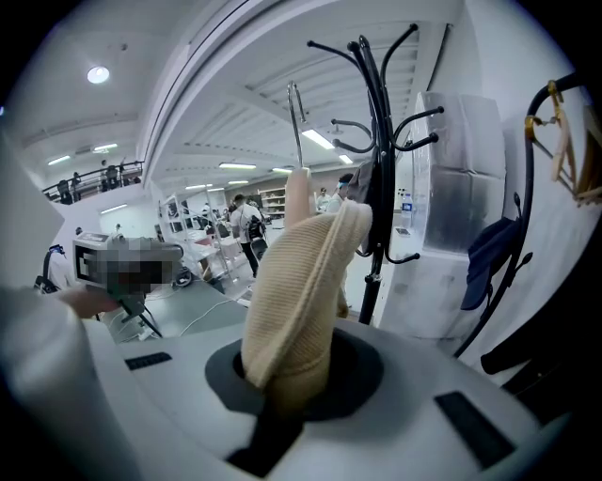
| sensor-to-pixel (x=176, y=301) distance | 169 centimeters |
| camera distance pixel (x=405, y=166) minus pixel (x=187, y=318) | -47 centimeters |
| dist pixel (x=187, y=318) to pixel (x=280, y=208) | 431 centimeters |
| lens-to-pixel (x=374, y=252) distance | 39 centimeters |
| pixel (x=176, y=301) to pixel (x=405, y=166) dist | 328 centimeters |
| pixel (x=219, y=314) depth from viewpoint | 151 centimeters |
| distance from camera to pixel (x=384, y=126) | 26 centimeters |
